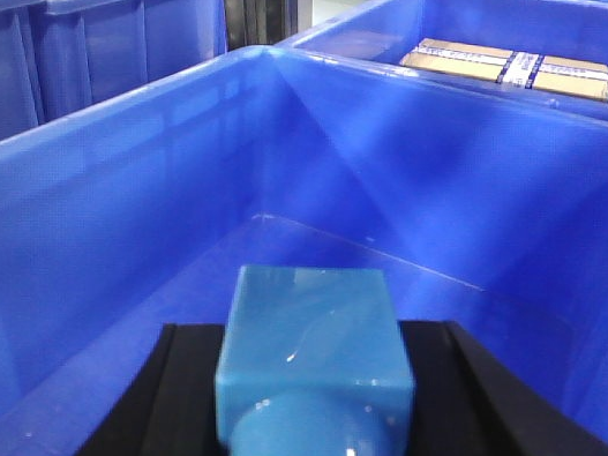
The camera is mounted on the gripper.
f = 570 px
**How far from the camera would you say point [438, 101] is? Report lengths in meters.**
~0.420 metres.

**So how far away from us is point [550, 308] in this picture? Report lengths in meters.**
~0.447 metres.

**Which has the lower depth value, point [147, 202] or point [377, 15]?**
Point [147, 202].

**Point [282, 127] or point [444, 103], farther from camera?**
Point [282, 127].

